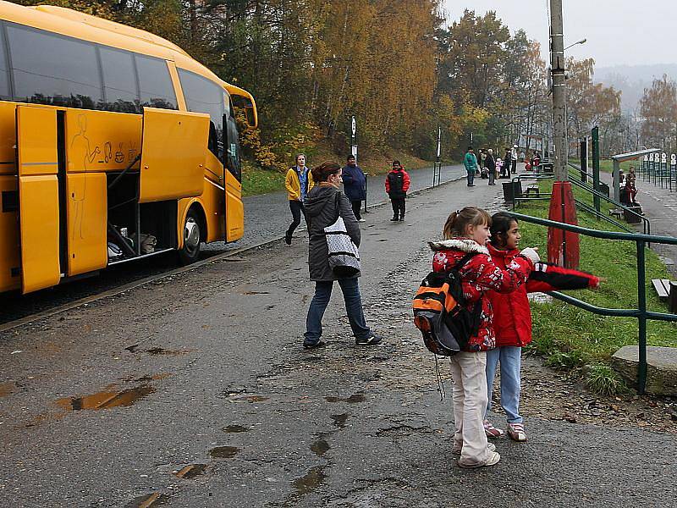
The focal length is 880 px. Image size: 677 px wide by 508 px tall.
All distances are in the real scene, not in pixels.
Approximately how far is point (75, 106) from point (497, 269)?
7695mm

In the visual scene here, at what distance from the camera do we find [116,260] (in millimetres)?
12180

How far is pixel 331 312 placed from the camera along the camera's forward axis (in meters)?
9.91

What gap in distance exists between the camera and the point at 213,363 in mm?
7641

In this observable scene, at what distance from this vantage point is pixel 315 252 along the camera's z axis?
8.09 metres

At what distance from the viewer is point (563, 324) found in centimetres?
852

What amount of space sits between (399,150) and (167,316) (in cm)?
6209

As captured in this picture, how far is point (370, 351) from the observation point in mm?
7934

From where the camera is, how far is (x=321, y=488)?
15.3 ft

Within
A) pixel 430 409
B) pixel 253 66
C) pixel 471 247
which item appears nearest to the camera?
pixel 471 247

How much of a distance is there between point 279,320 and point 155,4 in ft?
86.2

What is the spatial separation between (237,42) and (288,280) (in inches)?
1106

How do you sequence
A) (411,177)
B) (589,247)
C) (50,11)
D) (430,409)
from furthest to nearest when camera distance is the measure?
1. (411,177)
2. (589,247)
3. (50,11)
4. (430,409)

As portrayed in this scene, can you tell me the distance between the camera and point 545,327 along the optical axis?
8.23 metres

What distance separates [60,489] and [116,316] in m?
5.40

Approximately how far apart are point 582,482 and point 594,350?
288 cm

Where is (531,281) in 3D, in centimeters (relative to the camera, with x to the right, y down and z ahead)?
(115, 16, 522)

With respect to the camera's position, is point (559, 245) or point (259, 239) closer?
point (559, 245)

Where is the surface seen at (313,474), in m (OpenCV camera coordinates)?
(-0.14, 1.23, 4.88)

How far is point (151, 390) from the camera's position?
6.80 m

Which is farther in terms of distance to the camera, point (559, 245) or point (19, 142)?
point (559, 245)

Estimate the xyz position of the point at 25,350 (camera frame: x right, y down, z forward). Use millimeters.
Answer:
(-2975, 914, 8328)

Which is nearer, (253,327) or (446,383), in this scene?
(446,383)
